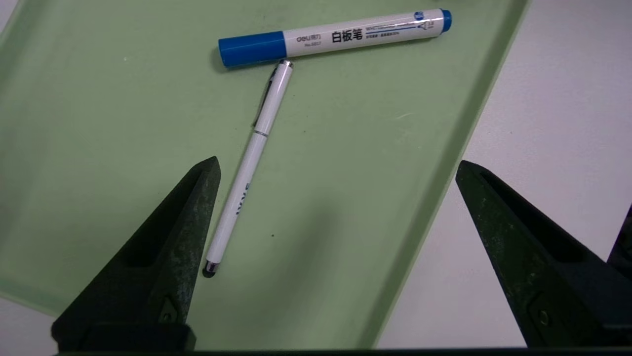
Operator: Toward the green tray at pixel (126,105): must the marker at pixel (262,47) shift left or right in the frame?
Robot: left
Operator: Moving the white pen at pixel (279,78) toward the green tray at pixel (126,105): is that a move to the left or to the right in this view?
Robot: left
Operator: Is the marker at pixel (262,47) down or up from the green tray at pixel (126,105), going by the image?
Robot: up
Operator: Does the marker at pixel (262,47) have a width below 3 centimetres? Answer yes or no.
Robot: yes
